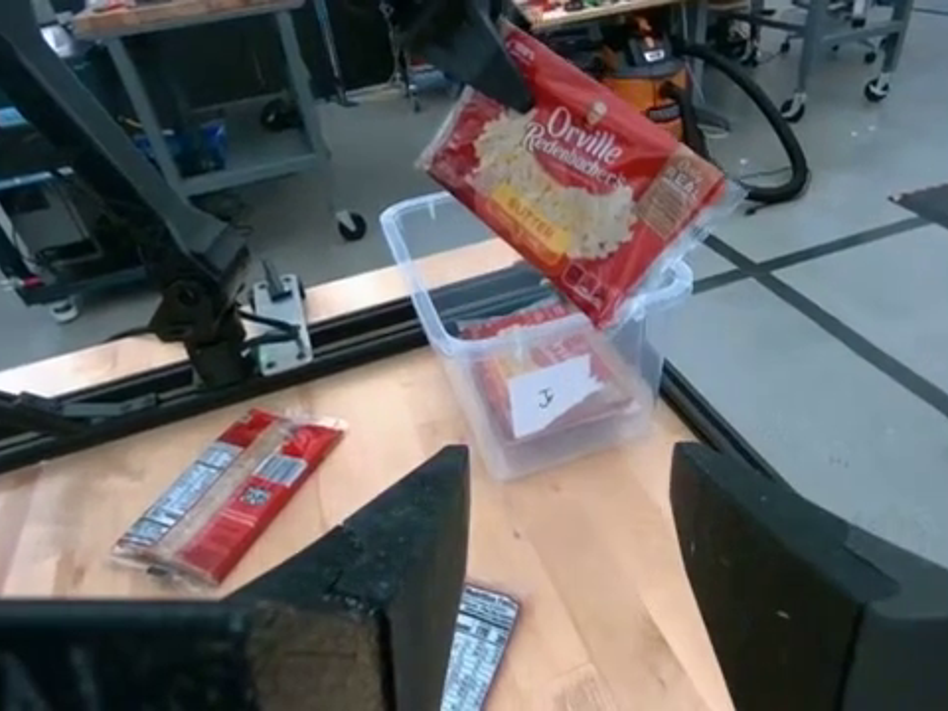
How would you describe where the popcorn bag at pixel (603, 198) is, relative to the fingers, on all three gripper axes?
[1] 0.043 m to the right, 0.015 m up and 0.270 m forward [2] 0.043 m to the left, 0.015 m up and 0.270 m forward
[1]
